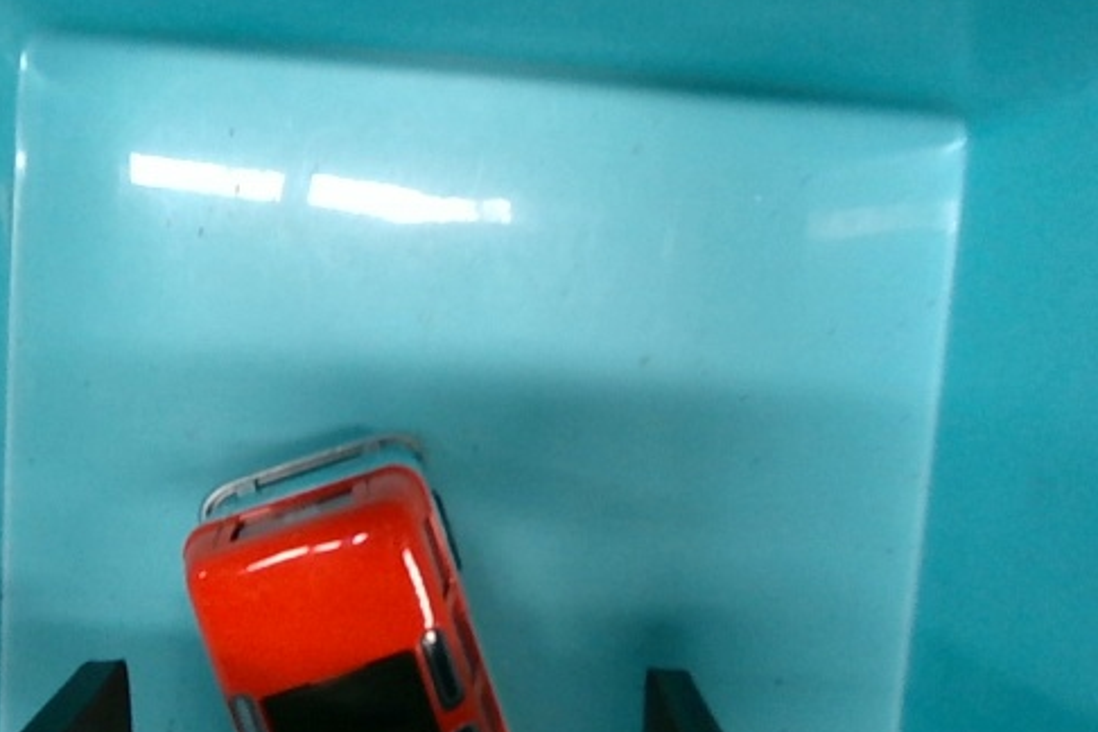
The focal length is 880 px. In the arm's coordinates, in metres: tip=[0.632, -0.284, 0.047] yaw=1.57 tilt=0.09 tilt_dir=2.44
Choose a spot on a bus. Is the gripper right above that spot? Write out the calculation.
Bus: pixel (346, 620)
Where the gripper would land: (395, 690)
Gap right in the image ≈ -0.008 m
Gap up in the image ≈ 0.018 m
Image right, in the arm's axes = (cos(yaw), sin(yaw)) = (cos(1.57), sin(1.57)) = (0.001, 1.000)
Image up, in the arm's axes = (-sin(yaw), cos(yaw)) = (-1.000, 0.001)
Move = gap right × image right + gap up × image up = -0.008 × (0.001, 1.000) + 0.018 × (-1.000, 0.001) = (-0.018, -0.008) m
Target = tip + move = (0.632, -0.284) + (-0.018, -0.008) = (0.614, -0.292) m
Length of the move = √((-0.018)² + (-0.008)²) = 0.01970 m
Lined up (within 0.02 m)? 0.01970 < 0.02, so yes
